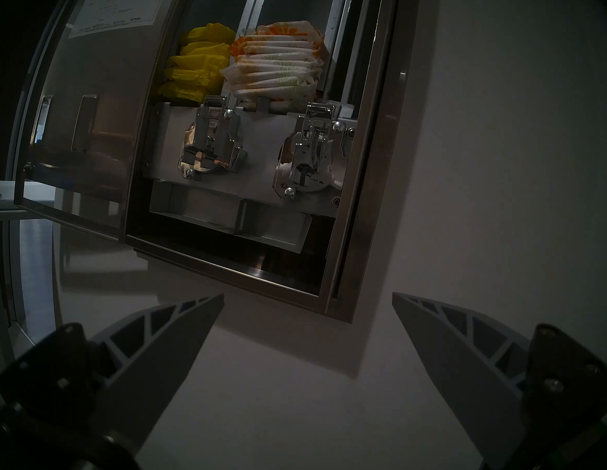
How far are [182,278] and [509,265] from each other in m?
0.418

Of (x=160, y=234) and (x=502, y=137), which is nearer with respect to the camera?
(x=502, y=137)

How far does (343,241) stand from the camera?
240mm

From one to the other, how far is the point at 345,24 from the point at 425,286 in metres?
0.307

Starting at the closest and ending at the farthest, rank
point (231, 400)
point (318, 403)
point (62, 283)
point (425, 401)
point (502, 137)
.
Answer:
1. point (502, 137)
2. point (425, 401)
3. point (318, 403)
4. point (231, 400)
5. point (62, 283)

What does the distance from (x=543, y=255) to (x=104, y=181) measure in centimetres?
57.0

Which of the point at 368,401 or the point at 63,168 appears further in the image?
the point at 63,168

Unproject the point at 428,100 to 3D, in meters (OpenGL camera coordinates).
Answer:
(0.139, 0.150, -0.257)

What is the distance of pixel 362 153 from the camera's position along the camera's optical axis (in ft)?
0.748

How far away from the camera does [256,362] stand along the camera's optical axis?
33.5 centimetres

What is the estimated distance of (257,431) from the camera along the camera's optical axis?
0.343m

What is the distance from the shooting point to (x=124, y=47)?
0.305m

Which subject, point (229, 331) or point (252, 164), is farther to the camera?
point (229, 331)

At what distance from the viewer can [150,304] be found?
0.381 metres

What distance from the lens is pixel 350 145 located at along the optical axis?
0.236 metres

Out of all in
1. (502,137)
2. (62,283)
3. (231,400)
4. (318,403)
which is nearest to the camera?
(502,137)

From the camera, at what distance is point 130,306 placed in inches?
15.53

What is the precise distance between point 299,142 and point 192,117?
0.151 meters

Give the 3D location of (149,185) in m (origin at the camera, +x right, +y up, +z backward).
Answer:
(-0.205, 0.065, -0.319)

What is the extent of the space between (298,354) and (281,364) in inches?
1.18

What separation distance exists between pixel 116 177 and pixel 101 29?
10.26 inches

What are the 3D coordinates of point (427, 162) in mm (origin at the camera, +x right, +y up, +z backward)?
(136, 79, -263)

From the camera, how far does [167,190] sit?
313 millimetres
